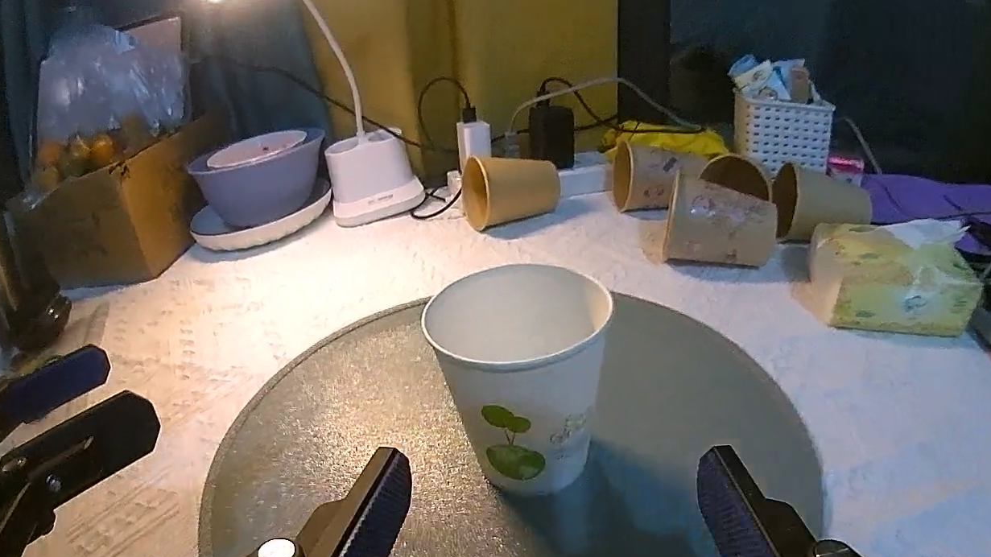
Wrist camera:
Q: Is less or more of the white basket at pixel (777, 134) found on the photo's left half than on its right half?
A: less
Q: Measuring sideways from the purple bowl at pixel (249, 195), which edge of the frame, left or right, could a ruler reach in the shortest distance?
A: left
